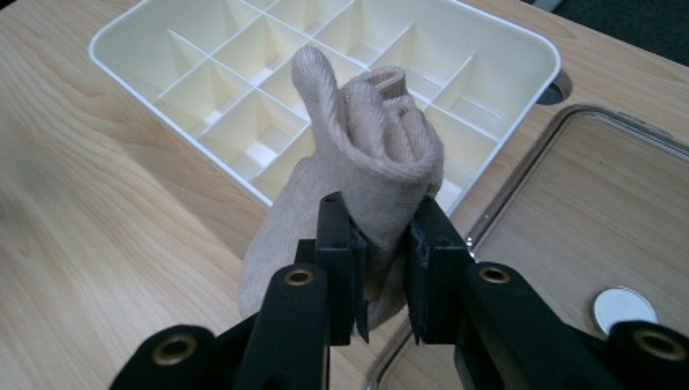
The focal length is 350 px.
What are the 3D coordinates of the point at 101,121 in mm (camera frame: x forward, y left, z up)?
(336, 232, 71)

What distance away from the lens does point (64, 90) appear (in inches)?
14.12

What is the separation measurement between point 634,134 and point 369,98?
0.296 meters

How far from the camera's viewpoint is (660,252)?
0.782ft

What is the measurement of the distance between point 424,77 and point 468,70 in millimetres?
46

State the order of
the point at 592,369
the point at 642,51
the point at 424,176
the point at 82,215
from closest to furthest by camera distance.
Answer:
the point at 592,369 < the point at 424,176 < the point at 82,215 < the point at 642,51

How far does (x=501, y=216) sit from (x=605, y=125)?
0.403ft

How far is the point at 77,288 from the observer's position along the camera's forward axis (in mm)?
265

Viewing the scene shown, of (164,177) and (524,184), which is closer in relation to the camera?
(524,184)

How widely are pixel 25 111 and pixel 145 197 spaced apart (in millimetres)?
183

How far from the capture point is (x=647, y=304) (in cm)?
22.4

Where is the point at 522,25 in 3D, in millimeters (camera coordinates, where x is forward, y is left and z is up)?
(340, -173, 165)

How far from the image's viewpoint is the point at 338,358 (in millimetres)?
229

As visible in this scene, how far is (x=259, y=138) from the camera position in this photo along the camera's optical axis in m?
0.306

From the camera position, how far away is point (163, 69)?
31.3 centimetres

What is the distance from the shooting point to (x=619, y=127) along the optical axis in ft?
0.924

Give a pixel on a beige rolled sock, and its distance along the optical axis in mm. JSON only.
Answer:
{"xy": [366, 163], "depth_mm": 77}

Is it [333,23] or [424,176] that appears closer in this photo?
[424,176]
